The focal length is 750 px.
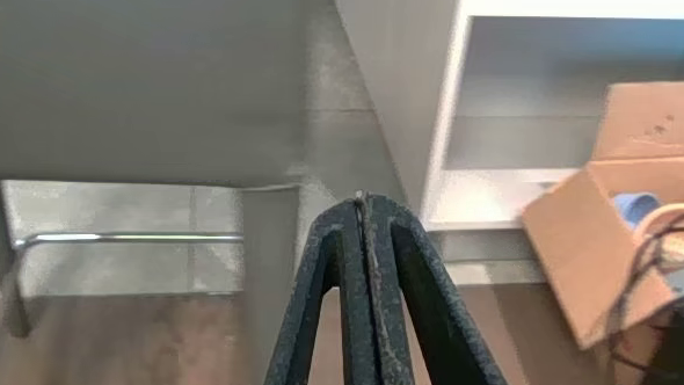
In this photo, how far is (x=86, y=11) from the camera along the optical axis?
1.320 ft

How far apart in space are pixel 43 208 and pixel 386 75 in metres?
0.656

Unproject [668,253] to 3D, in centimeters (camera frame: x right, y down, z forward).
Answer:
(45.6, 8.7, 107.1)

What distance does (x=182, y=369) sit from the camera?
1021 millimetres

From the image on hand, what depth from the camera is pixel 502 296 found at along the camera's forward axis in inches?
47.30

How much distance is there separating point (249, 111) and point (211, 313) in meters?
0.724

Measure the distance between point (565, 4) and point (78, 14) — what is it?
28.99 inches

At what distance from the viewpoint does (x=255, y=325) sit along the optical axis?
1.781 ft

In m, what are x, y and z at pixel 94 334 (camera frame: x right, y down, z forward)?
(-0.362, 0.207, 1.063)

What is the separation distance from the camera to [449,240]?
123.4cm

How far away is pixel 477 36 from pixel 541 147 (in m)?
0.230

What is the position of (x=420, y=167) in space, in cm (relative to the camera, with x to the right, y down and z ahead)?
(11.6, -3.6, 114.7)

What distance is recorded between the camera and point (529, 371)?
1.070m

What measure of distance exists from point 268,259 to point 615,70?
1115 millimetres

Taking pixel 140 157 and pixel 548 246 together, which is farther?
pixel 548 246

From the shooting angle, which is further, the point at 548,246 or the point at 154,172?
the point at 548,246

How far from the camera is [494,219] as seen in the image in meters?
1.168

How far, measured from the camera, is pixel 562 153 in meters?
1.360

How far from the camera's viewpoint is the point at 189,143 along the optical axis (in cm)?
45.2

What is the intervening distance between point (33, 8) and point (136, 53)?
5.8cm

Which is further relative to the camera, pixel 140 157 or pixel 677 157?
pixel 677 157
